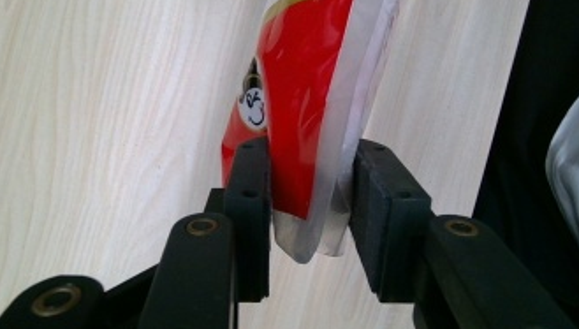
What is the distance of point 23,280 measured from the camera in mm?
321

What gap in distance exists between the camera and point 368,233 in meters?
0.091

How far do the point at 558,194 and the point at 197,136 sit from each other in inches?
12.67

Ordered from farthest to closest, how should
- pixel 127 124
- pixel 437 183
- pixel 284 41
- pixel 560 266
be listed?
pixel 560 266
pixel 127 124
pixel 437 183
pixel 284 41

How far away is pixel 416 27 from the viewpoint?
30.8 cm

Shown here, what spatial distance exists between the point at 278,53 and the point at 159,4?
26.9cm

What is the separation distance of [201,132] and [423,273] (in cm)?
26.2

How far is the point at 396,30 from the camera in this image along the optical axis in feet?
1.013

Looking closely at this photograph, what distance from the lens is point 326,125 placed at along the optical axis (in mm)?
97

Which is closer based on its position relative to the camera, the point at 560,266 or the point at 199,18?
the point at 199,18

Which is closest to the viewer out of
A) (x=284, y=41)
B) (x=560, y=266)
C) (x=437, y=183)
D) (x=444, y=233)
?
(x=444, y=233)

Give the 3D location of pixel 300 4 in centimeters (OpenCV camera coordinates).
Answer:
(0.3, -4.1, 9.8)

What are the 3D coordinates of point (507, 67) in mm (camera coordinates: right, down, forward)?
(171, -76, 301)

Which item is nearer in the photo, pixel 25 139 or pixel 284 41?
pixel 284 41

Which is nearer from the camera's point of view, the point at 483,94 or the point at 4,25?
the point at 483,94

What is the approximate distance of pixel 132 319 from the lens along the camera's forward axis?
0.067m

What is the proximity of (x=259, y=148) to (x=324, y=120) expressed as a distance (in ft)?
0.085

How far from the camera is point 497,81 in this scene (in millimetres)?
301

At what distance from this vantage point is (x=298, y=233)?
0.358ft

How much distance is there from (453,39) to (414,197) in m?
0.270

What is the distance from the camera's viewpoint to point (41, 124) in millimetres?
327

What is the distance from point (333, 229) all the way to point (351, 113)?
3.4 centimetres

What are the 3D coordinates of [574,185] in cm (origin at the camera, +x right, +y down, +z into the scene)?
(24.0, 1.8, 32.1)
